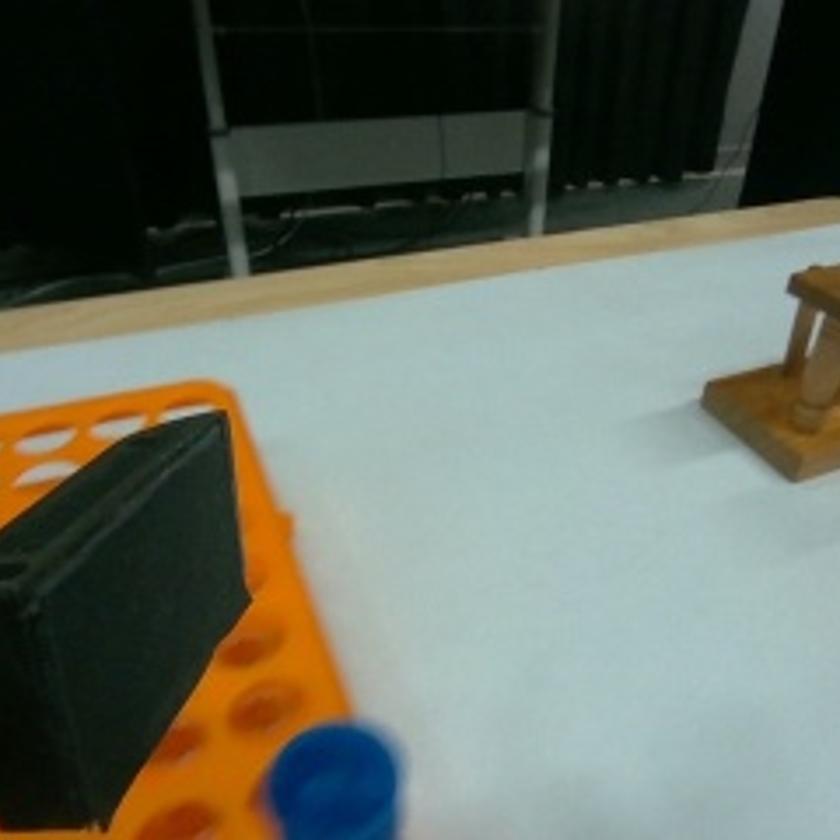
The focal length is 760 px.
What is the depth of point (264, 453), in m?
0.33
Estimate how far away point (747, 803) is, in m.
0.21
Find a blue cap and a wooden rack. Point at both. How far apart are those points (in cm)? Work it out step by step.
Blue cap: pixel (334, 775), depth ≈ 9.4 cm
Wooden rack: pixel (803, 411), depth ≈ 33.5 cm
Difference in the image plane ≈ 15.8 cm
Depth difference = 33.5 - 9.4 = 24.1 cm
Straight-line distance = sqrt(difference in the image plane^2 + depth difference^2) = sqrt(15.8^2 + 24.1^2) = 28.8 cm
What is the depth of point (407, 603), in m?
0.27
